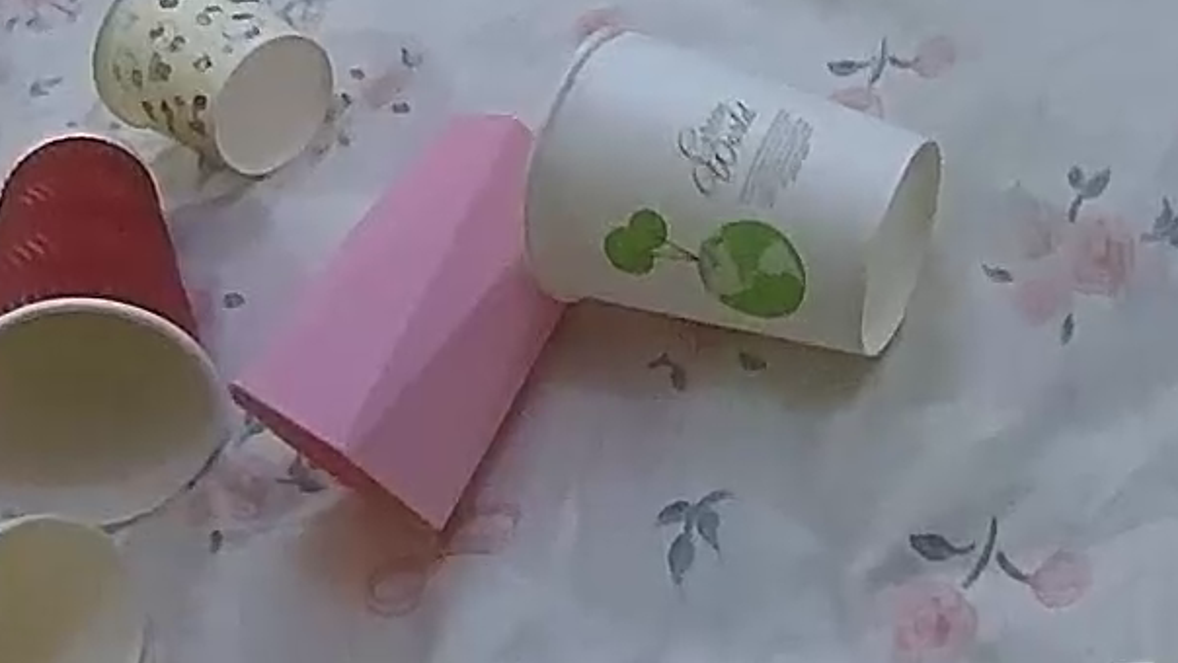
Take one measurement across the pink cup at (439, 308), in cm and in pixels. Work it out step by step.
True size ≈ 5.6 cm
Opposite edges: (348, 240), (527, 375)
Size in pixels = √((527 − 348)² + (375 − 240)²) = 224 px
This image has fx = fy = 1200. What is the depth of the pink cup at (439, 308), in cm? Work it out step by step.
Depth = focal length × true size ÷ size in pixels = 1200 × 5.6 ÷ 224 = 30.0 cm
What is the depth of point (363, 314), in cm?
27.9
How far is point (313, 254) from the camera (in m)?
0.38
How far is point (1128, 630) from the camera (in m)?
0.23
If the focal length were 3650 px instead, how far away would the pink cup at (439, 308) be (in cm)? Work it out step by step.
Depth = focal length × true size ÷ size in pixels = 3650 × 5.6 ÷ 224 = 91.2 cm
